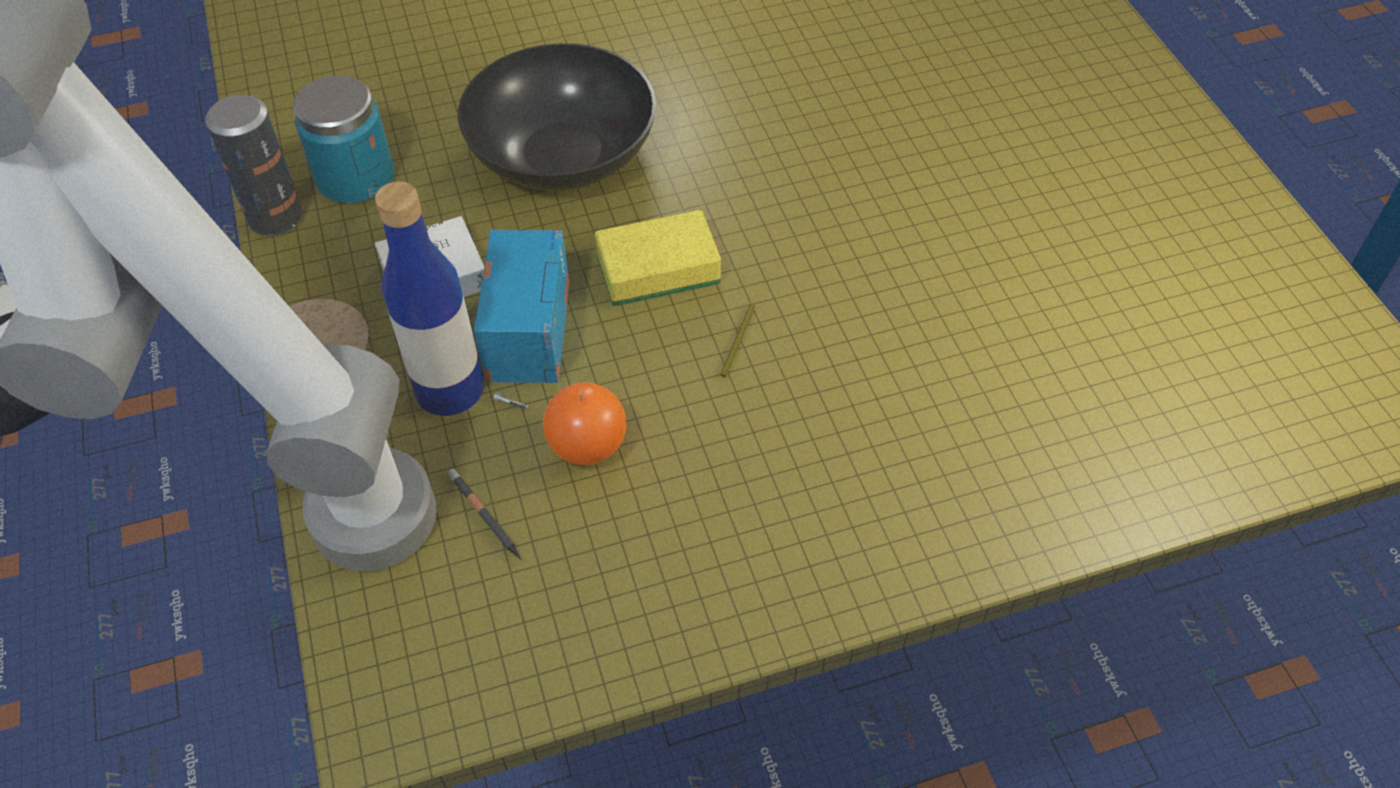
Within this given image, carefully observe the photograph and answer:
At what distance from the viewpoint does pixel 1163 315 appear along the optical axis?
116.2cm

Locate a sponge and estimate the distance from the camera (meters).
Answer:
(657,258), 1.164 meters

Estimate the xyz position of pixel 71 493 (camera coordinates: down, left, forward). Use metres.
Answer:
(0.156, 0.984, 2.025)

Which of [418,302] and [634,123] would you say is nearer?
[418,302]

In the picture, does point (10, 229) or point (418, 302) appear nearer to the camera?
point (10, 229)

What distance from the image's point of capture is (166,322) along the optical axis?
7.324 ft

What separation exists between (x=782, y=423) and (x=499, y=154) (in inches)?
16.43

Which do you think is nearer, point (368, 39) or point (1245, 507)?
point (1245, 507)

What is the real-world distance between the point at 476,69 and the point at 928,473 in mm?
668

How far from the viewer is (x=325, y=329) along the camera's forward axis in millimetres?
1158

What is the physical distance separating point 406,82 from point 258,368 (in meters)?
0.608

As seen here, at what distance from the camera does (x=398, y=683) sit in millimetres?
959

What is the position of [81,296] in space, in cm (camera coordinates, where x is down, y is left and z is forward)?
(-5.7, 36.4, 76.2)

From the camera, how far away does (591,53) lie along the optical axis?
4.291ft

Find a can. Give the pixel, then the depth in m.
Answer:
[255,164], 1.157 m

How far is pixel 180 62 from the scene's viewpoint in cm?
264.8

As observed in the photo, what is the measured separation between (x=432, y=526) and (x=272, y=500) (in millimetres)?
1082

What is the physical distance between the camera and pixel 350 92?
1202 millimetres

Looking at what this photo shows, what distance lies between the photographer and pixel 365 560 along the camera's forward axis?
39.28 inches
